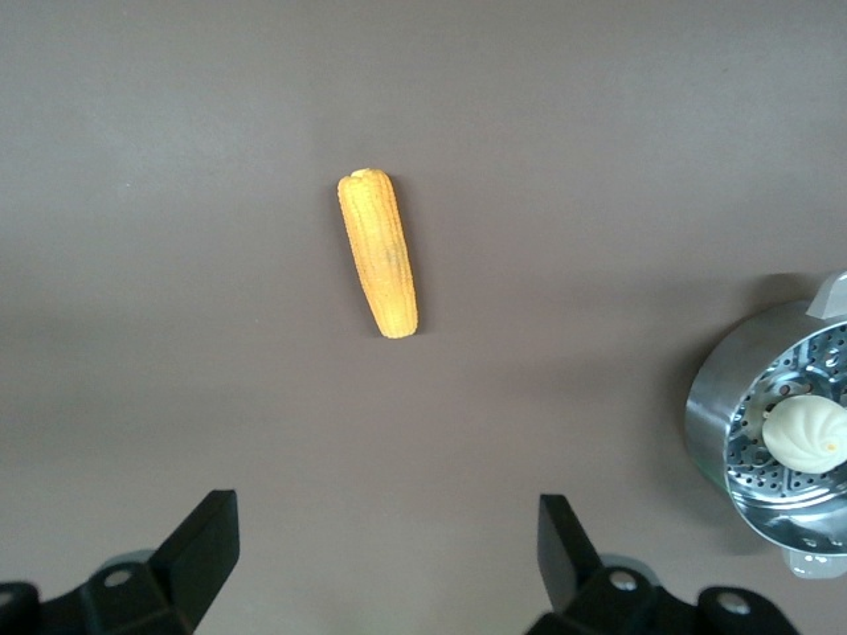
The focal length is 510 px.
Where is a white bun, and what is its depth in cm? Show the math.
Pixel: (805, 430)
Endpoints: (803, 396), (803, 472)
Span in the image = 472 − 396 = 76 px
Physical span ≈ 7.6 cm
Distance from the camera = focal length × physical span / span in the image = 510 × 7.6 / 76 = 51.0 cm
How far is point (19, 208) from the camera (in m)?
0.486
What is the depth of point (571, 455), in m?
0.550
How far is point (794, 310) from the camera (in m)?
0.479
